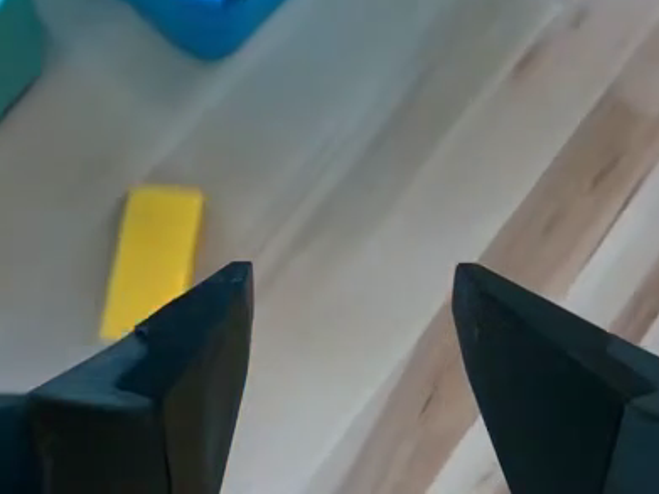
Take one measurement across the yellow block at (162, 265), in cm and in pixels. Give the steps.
True size ≈ 3.1 cm
Edge pixels: (113, 258), (195, 270)
Size in the image = √((195 − 113)² + (270 − 258)²) = 83 px
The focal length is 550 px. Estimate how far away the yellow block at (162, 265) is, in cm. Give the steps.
Depth = focal length × true size ÷ size in the image = 550 × 3.1 ÷ 83 = 20.5 cm
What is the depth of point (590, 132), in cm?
26.1
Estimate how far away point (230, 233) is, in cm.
22.8
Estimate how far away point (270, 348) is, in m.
0.225
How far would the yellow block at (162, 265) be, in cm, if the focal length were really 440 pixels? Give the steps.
Depth = focal length × true size ÷ size in the image = 440 × 3.1 ÷ 83 = 16.4 cm
